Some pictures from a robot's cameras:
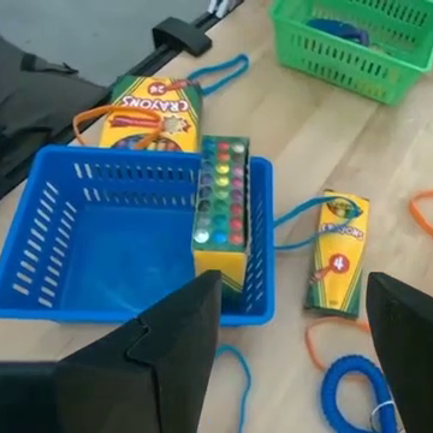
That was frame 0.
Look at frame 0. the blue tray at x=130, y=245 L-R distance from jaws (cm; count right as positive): -10.9
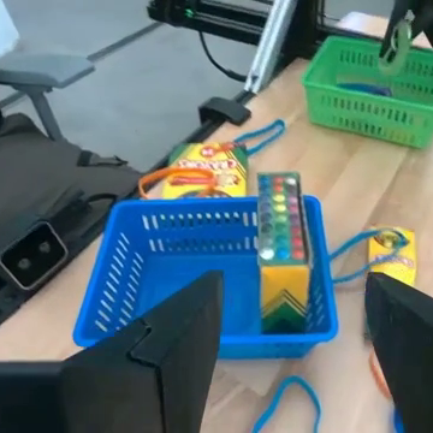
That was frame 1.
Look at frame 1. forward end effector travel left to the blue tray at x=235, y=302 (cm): 16.0
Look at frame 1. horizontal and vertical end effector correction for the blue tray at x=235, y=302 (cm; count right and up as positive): (-3.4, -10.8)
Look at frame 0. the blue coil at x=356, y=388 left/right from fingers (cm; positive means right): 4.9
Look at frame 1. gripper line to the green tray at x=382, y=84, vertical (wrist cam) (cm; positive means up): 4.2
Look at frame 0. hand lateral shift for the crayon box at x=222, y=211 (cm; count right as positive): -3.1
